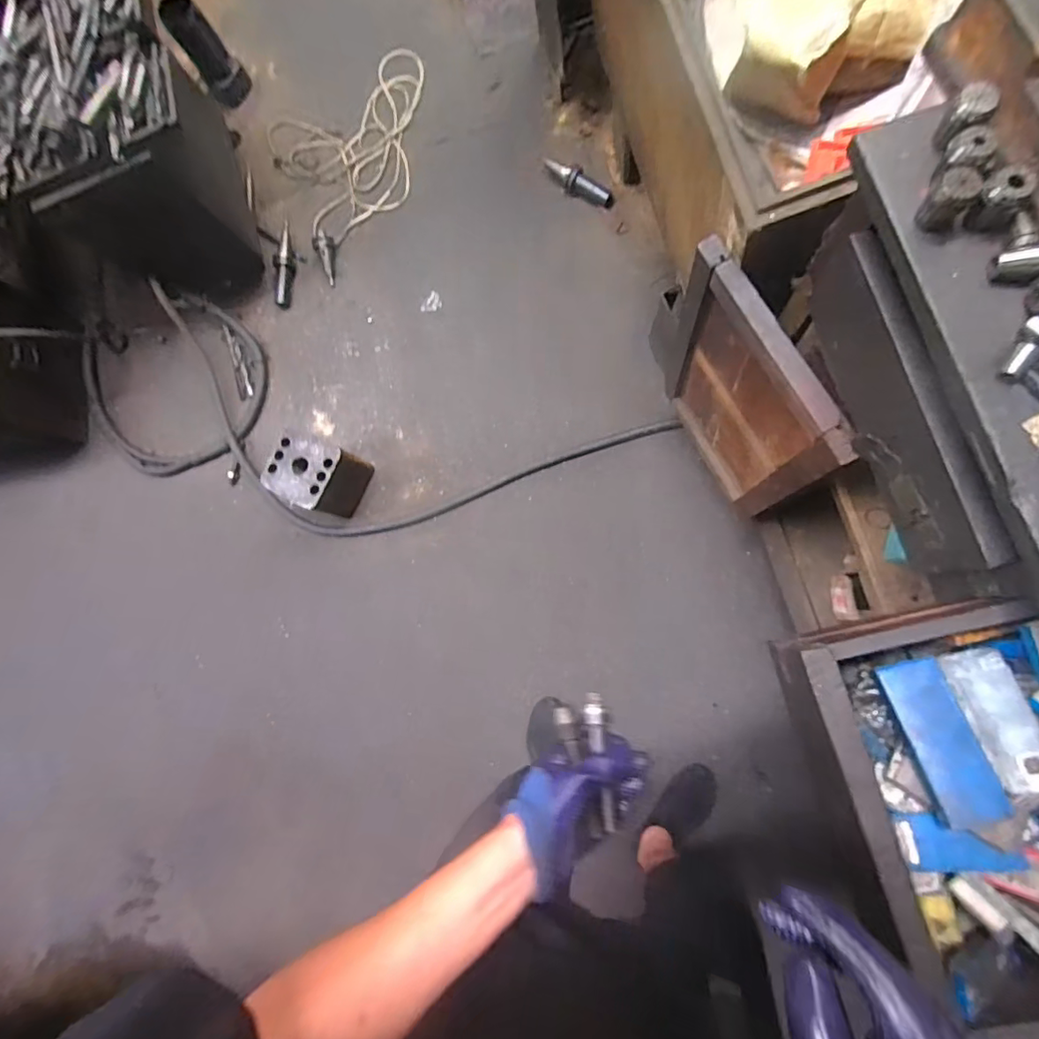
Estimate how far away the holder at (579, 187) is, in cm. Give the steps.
Opposite edges: (544, 160), (611, 209)
Real size ≈ 21.2 cm
Apparent size = √((611 − 544)² + (209 − 160)²) = 83 px
Focal length ≈ 530 px
Distance from the camera = focal length × real size / apparent size = 530 × 21.2 / 83 = 135.4 cm
